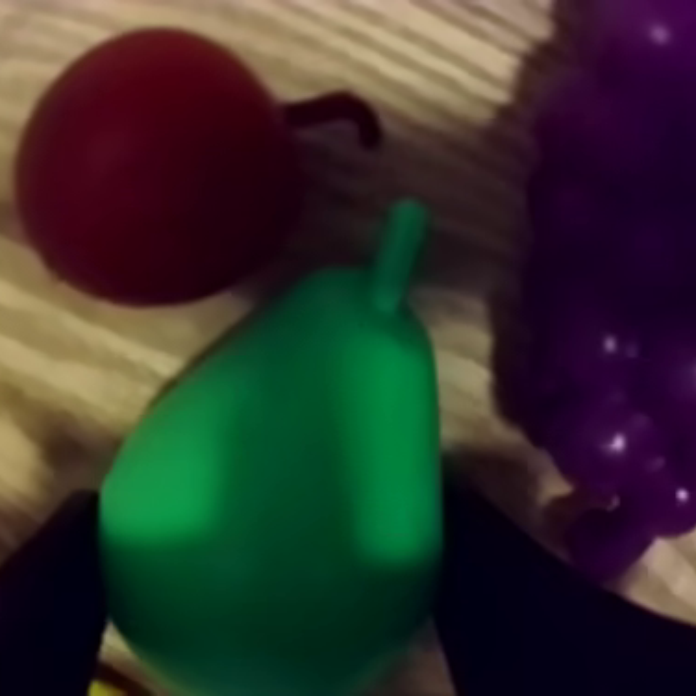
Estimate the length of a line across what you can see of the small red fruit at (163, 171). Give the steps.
True span ~ 4.8 cm
Edges: (32, 118), (291, 224)
Span in pixels = sqrt((291 - 32)**2 + (224 - 118)**2) = 280 px
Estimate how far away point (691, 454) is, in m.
0.100
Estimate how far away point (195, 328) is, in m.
0.163
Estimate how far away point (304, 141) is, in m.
0.147
